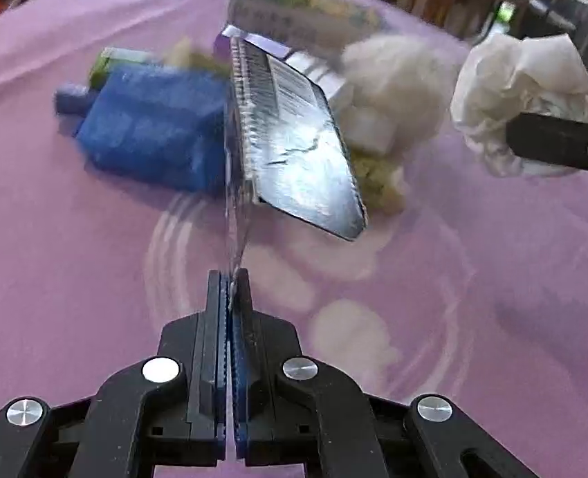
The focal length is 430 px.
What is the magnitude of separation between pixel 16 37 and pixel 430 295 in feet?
0.996

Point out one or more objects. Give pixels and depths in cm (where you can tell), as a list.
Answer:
- black battery blister card (291, 137)
- glove (519, 95): 15.6 cm

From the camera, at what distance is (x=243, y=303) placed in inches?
4.01

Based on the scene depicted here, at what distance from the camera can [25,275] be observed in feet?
0.478

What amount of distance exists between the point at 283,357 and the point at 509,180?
241mm

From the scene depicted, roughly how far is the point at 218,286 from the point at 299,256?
0.081 m

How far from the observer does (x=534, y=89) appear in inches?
5.99

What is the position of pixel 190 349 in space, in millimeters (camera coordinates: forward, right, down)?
(90, -22, 25)

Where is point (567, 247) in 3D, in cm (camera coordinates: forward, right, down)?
(24.4, 18.4, 1.2)

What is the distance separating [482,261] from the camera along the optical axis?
21.7 cm

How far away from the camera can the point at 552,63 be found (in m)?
0.141

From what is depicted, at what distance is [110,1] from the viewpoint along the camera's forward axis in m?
0.277

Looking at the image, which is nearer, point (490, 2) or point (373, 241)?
point (373, 241)

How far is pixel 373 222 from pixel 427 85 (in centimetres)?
8.0

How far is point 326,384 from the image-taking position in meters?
0.080

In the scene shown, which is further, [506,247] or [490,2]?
[490,2]

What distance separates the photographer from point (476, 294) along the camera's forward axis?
20.2 cm

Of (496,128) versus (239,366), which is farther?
(496,128)
